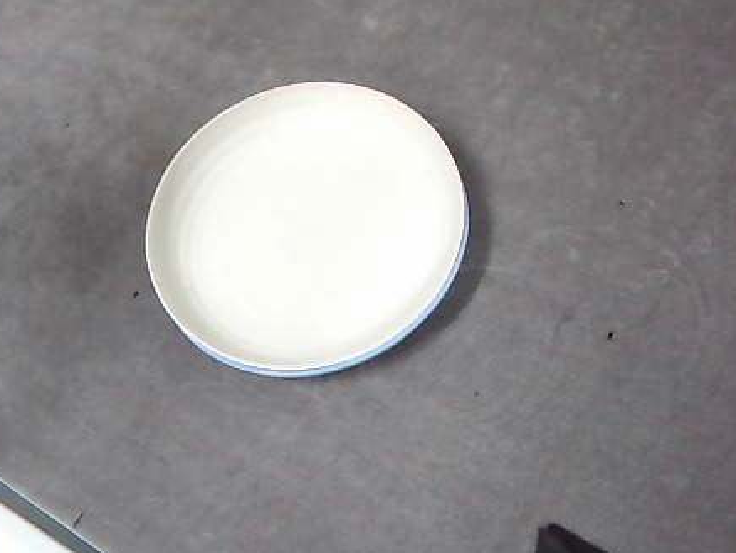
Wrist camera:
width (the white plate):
0.20 m
